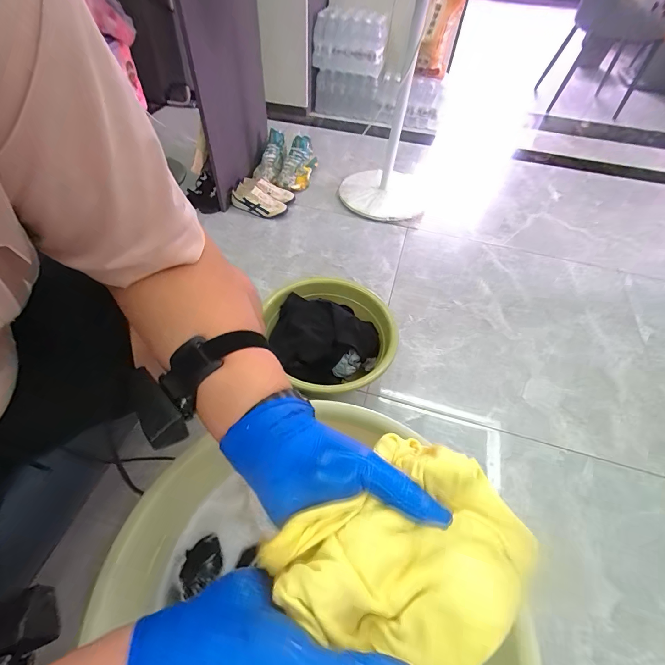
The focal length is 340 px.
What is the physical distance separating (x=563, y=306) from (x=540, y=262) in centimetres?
22.0

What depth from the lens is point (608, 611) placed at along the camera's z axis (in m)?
0.702

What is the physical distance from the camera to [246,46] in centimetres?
127.8

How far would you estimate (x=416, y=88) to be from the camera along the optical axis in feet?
5.477

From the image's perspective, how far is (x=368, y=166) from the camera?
1671 mm

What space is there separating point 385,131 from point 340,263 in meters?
0.958

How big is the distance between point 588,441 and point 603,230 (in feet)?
3.147

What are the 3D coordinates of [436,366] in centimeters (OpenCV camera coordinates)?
(30.8, 10.3, 103.8)

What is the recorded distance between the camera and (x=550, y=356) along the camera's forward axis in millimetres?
1083

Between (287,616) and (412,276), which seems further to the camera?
(412,276)

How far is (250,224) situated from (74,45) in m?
1.258

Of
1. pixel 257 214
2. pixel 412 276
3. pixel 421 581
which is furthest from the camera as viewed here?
pixel 257 214

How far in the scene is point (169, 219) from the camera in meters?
0.283

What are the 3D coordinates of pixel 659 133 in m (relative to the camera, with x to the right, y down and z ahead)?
(1.759, -1.076, 1.940)

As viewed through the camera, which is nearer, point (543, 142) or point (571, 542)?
point (571, 542)

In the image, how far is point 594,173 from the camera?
1.592 metres

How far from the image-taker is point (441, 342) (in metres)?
1.090

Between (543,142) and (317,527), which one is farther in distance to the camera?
(543,142)

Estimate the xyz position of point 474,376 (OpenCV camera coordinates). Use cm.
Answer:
(41.6, 13.1, 102.2)

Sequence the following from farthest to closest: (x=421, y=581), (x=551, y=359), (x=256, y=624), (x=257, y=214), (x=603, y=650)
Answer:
(x=257, y=214)
(x=551, y=359)
(x=603, y=650)
(x=421, y=581)
(x=256, y=624)

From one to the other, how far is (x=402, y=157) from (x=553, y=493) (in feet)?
5.370

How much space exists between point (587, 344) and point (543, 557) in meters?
0.672

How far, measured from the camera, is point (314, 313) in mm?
945
